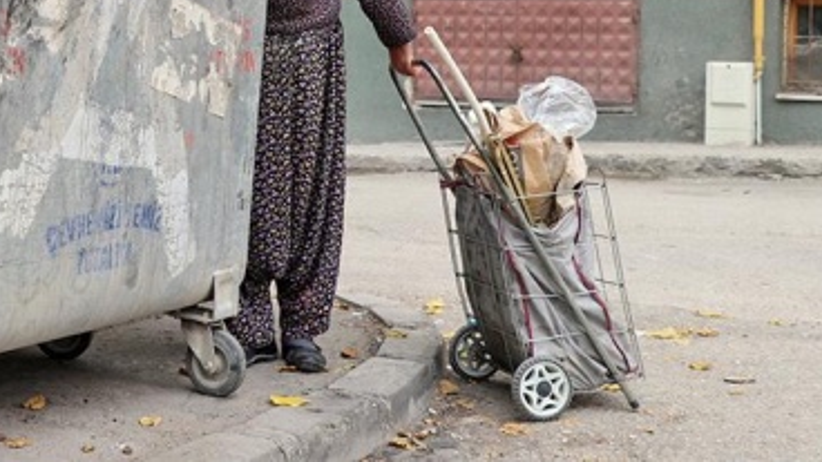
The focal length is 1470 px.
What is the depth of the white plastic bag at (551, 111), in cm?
451.2
